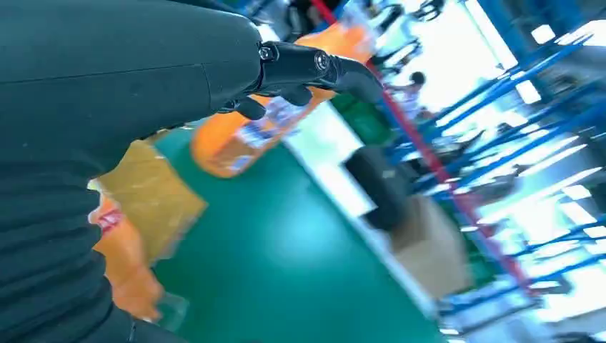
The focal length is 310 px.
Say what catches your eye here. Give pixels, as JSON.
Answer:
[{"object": "orange bottle", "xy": [124, 268]}, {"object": "yellow sheet", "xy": [154, 189]}]

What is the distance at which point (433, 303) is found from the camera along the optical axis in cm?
90.5
